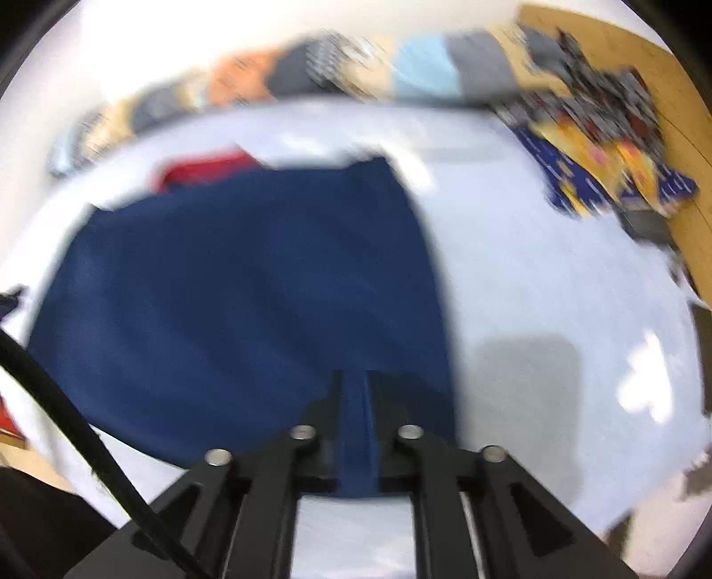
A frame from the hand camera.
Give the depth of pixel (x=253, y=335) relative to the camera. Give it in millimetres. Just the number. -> 184
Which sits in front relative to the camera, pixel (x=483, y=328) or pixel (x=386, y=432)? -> pixel (x=386, y=432)
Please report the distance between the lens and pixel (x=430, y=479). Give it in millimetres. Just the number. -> 56
